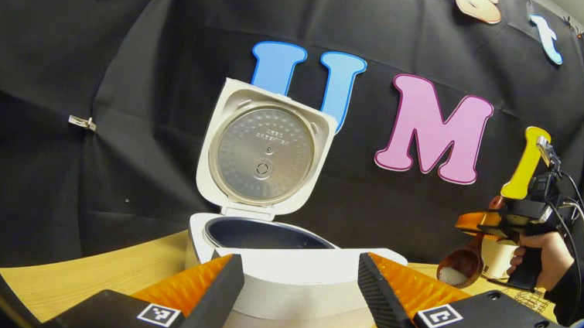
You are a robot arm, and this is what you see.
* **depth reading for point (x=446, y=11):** 566 mm
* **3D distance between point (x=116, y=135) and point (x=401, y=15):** 992 mm
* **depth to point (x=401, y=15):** 592 mm
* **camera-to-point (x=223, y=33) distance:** 660 mm
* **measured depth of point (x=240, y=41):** 654 mm
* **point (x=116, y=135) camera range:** 623 mm
